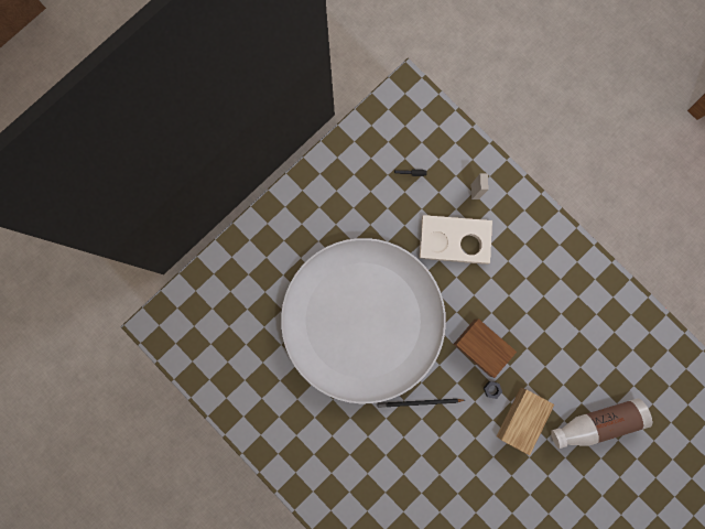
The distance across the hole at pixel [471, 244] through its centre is 3.7 centimeters.
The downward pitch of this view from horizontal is 84 deg.
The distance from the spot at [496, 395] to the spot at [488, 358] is 6.5 centimeters.
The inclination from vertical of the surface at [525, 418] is 90 deg.
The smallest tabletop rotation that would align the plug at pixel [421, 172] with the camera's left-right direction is 2 deg.
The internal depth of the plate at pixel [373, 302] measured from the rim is 2.9 centimeters.
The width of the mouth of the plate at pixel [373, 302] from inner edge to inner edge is 26.5 centimeters.
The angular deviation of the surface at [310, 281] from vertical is 64 deg.
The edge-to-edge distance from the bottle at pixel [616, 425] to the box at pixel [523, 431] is 1.9 centimeters.
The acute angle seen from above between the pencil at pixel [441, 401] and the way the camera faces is 86 deg.
